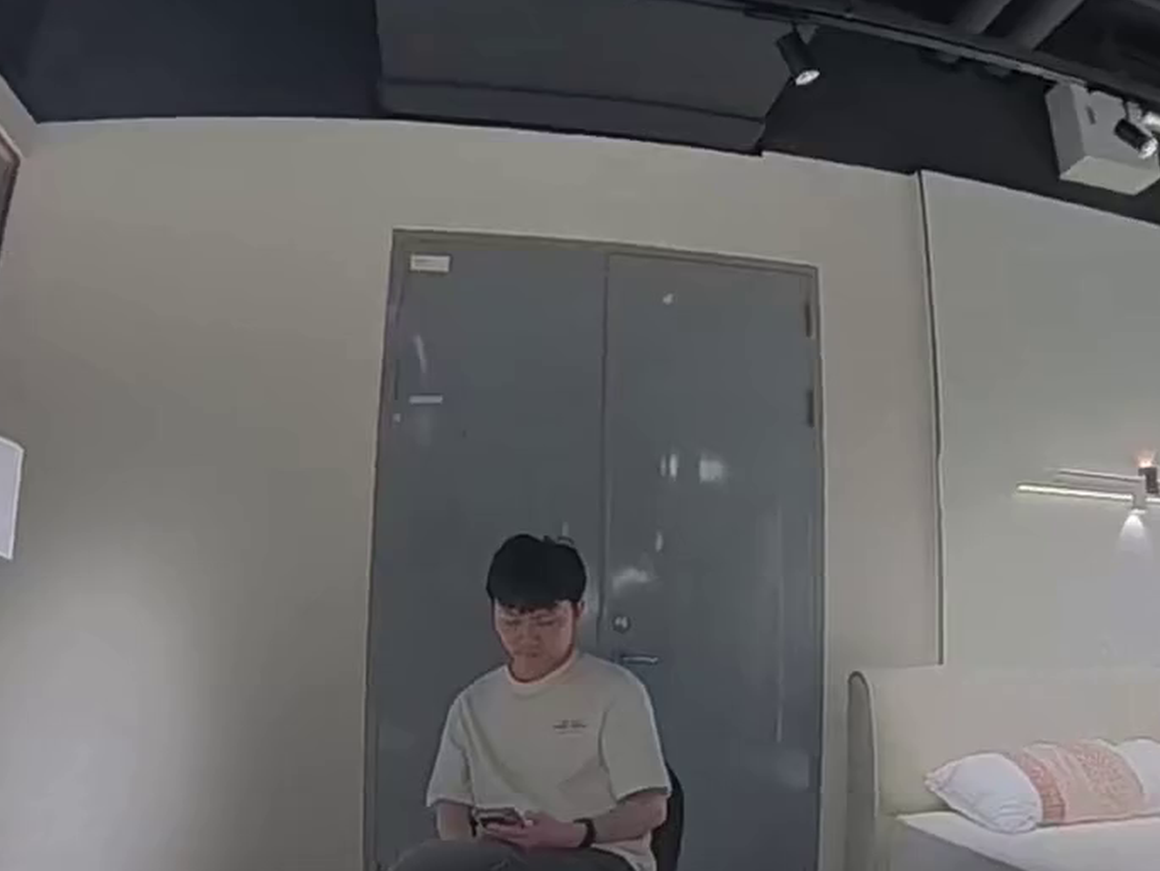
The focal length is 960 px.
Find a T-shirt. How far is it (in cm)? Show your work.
Pixel: (566, 743)
Opposite edges: (438, 761), (657, 724)
Apparent size = √((657 − 438)² + (761 − 724)²) = 222 px
Physical size ≈ 46.0 cm
Distance from the camera = focal length × physical size / apparent size = 960 × 46.0 / 222 = 198.9 cm
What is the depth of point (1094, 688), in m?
2.95
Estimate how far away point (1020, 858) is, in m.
2.10
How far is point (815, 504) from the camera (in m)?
3.10
